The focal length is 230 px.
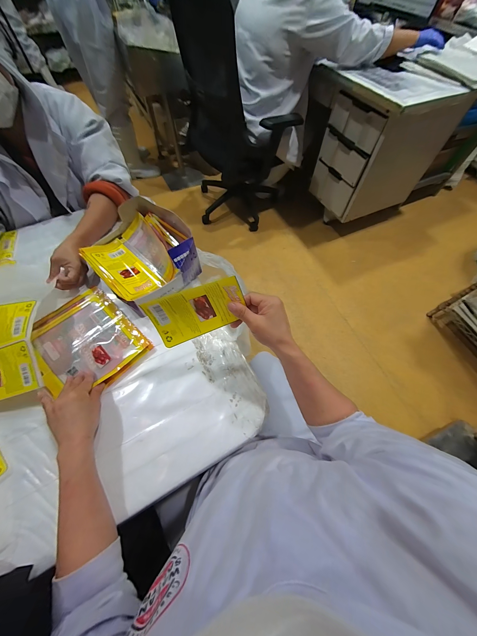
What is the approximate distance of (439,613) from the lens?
0.388ft

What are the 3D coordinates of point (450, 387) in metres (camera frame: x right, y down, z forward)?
(1.040, 0.339, 1.117)

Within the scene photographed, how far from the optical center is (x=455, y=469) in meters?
0.167

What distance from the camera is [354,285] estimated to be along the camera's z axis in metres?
1.354

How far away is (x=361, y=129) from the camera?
1.072m

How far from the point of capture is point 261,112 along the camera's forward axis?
3.653 ft

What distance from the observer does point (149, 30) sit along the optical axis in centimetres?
111.6

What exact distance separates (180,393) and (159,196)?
5.375ft

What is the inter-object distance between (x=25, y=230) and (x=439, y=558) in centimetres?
92.2

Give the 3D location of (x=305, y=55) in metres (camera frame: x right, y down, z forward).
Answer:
(0.296, -1.160, 1.004)

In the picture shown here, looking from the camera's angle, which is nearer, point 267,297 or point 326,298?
point 267,297

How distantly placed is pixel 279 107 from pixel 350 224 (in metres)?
0.810

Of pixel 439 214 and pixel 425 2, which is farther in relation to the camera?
pixel 439 214

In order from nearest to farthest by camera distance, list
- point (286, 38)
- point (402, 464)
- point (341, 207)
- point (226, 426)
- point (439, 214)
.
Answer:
point (402, 464) → point (226, 426) → point (286, 38) → point (341, 207) → point (439, 214)

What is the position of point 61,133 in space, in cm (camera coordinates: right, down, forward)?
(-44.1, -46.1, 56.8)

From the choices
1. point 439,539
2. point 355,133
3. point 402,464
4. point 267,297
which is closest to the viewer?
point 439,539

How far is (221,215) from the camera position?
169.5cm

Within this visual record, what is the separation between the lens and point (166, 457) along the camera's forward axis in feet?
1.260

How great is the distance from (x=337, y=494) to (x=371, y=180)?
1452 millimetres

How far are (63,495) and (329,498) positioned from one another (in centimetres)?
33.9

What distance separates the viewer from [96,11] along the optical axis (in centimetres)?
109.1

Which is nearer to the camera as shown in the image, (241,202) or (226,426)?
(226,426)

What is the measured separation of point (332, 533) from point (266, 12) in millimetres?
1587
